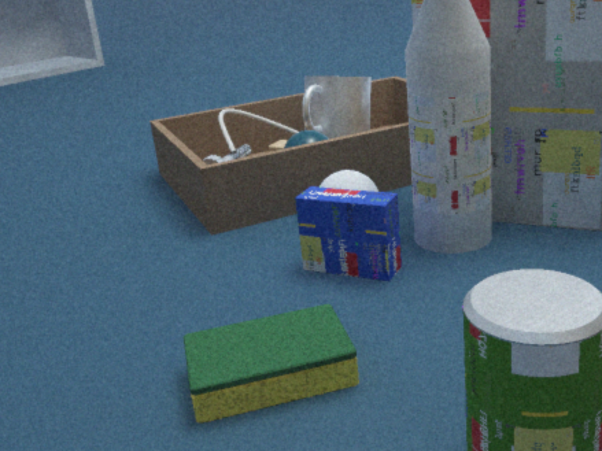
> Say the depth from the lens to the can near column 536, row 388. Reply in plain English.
13.2in, roughly.
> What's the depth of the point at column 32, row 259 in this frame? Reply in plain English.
Roughly 30.1in from the viewpoint.
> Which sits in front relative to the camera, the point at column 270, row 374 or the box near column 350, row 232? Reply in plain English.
The closer one is the point at column 270, row 374.
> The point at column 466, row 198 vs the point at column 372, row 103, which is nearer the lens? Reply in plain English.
Should be the point at column 466, row 198.
